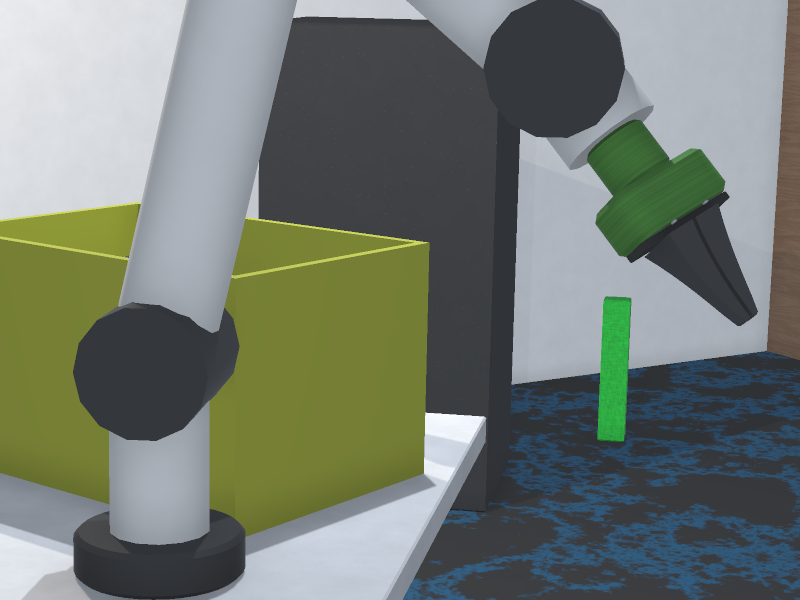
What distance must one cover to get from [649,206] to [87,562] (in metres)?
0.497

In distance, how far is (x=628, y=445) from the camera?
14.241 ft

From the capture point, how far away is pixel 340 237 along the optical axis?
167.1 centimetres

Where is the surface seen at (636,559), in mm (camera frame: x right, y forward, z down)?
(470, 3506, 516)

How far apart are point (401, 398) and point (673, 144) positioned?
3623 millimetres

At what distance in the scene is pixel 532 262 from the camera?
4.910 meters

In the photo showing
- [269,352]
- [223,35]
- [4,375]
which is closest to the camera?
[223,35]

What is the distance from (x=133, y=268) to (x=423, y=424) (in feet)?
1.399

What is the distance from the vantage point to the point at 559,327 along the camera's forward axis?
16.407 ft

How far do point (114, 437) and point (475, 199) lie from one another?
2376 millimetres

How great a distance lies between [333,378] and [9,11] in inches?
106.23

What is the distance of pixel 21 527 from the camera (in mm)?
1479

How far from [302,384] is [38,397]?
0.843 ft

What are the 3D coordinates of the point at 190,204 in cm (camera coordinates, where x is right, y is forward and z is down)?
(-15.2, 128.4, -7.0)

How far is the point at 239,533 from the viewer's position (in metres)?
1.368

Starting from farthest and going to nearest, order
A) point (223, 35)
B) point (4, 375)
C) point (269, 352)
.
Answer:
point (4, 375) > point (269, 352) > point (223, 35)

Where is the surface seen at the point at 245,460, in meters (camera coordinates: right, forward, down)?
(-0.127, 1.455, 0.132)

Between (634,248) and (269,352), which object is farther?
(269,352)

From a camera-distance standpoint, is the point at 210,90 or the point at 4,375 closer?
the point at 210,90

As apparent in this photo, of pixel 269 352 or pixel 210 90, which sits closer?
pixel 210 90

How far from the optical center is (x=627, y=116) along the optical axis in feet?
4.197

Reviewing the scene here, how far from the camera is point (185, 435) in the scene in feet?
4.359

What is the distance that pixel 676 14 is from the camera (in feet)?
16.513
